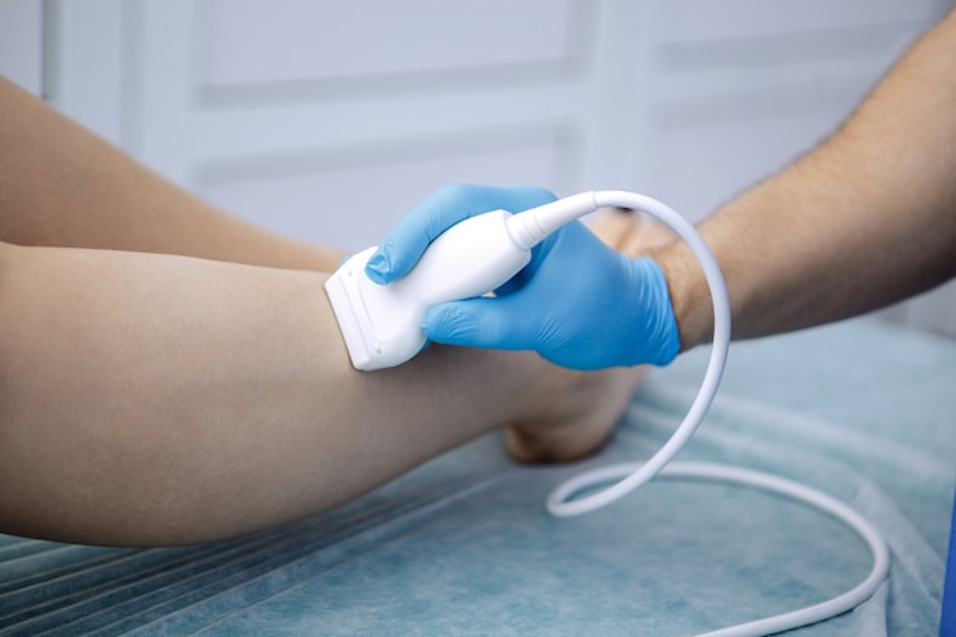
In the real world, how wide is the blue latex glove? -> Something like 8.2 cm.
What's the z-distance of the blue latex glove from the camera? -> 86.7 cm or so.
